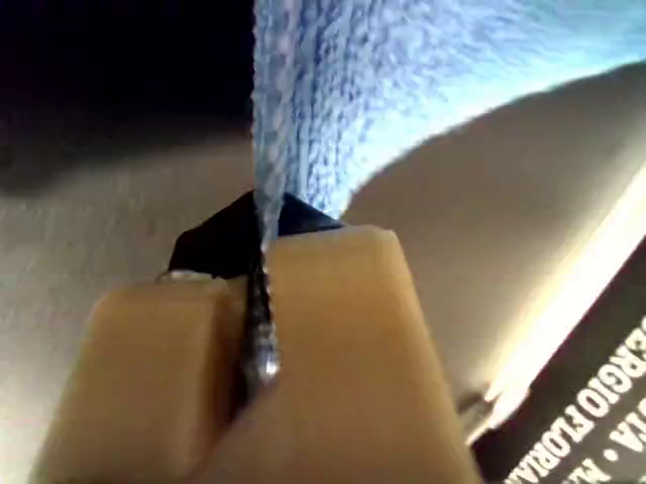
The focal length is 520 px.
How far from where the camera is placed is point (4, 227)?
0.483ft

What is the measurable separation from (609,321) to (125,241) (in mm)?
450

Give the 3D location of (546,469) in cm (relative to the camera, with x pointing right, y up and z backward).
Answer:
(23.9, -23.2, -56.8)

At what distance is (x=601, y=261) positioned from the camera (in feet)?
1.27

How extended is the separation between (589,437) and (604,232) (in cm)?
26.1

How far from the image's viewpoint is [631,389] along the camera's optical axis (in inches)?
18.72

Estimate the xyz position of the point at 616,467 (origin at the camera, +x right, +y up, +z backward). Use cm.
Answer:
(28.3, -20.6, -50.6)

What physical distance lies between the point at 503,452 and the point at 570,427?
0.338ft

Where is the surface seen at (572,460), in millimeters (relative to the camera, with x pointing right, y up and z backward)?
(256, -211, -540)

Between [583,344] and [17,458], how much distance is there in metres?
0.47

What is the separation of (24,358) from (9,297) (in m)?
0.03

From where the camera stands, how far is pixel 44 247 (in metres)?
0.16

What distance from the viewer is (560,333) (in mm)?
436

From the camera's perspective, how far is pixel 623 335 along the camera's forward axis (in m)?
0.47

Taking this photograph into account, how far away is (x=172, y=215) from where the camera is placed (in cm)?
17.2

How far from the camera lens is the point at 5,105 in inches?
5.07

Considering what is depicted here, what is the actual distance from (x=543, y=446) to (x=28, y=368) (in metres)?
0.54

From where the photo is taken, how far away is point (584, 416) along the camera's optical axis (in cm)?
51.7
